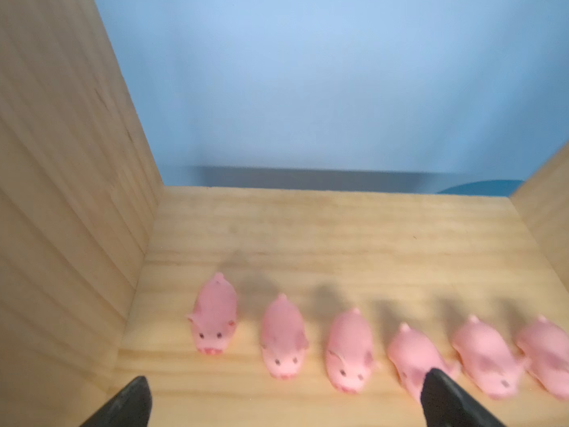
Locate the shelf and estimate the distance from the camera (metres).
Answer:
(29,173), 0.118 metres

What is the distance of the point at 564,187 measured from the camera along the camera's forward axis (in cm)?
24.5

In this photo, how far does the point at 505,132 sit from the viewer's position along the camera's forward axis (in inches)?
14.97

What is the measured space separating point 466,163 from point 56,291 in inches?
19.42

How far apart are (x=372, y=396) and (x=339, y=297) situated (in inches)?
2.61

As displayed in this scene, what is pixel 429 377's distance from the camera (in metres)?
0.087

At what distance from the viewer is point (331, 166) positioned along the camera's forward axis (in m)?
0.401

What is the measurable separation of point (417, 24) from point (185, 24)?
22.9cm

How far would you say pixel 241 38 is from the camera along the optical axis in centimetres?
27.7

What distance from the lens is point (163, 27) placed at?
0.265 m

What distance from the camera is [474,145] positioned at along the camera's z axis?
15.44 inches

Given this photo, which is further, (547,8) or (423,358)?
(547,8)

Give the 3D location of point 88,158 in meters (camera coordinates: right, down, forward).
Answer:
(-0.111, -0.029, 0.155)

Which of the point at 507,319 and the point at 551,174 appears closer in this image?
the point at 507,319

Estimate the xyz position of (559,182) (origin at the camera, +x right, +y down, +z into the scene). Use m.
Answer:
(0.253, -0.026, 0.250)

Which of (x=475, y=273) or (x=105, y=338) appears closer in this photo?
(x=105, y=338)

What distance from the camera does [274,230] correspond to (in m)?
0.247

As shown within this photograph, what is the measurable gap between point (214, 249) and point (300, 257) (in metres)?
0.075
